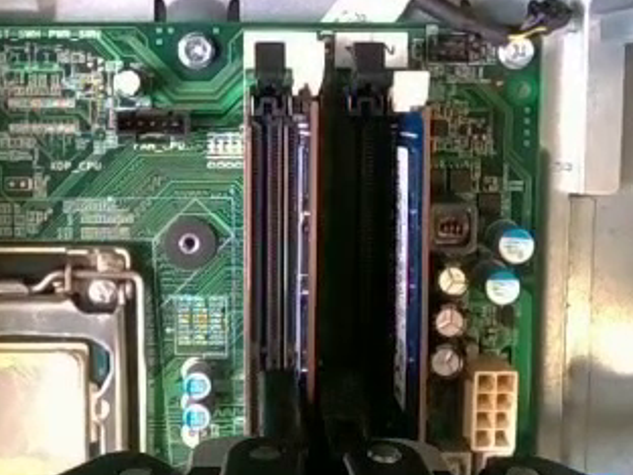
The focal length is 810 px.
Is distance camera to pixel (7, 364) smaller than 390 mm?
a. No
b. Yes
b.
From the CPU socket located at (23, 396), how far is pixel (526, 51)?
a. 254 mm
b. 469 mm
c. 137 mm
c.
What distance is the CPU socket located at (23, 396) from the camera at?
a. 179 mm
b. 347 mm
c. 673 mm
a.
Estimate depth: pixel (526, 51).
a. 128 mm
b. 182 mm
b.
